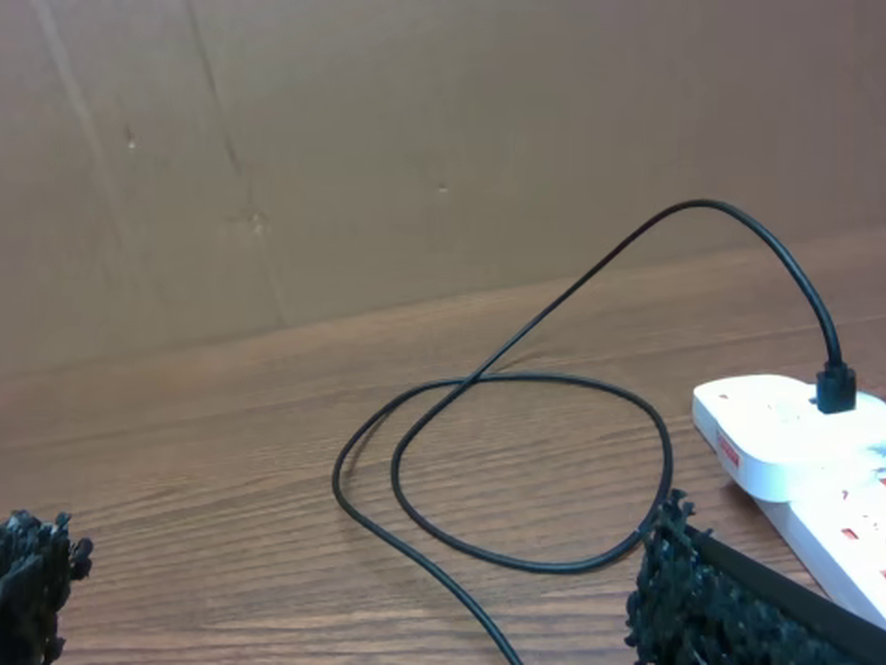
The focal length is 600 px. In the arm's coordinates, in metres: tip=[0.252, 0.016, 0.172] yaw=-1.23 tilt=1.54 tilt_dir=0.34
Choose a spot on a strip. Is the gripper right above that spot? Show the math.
Strip: at (862, 499)
Going straight down, the gripper lands: below the image
Gap right in the image: about 0.195 m
Gap up in the image: about 0.136 m
Image right, in the arm's axes = (cos(yaw), sin(yaw)) = (cos(-1.23), sin(-1.23)) = (0.334, -0.942)
Image up, in the arm's axes = (-sin(yaw), cos(yaw)) = (0.942, 0.334)
Move = gap right * image right + gap up * image up = 0.195 * (0.334, -0.942) + 0.136 * (0.942, 0.334) = (0.193, -0.138) m
New position = tip + move = (0.252, 0.016) + (0.193, -0.138) = (0.445, -0.122) m
Distance to move = sqrt(0.193^2 + (-0.138)^2) = 0.237 m
Lined up (within 0.02 m)? 0.237 >= 0.02, so no
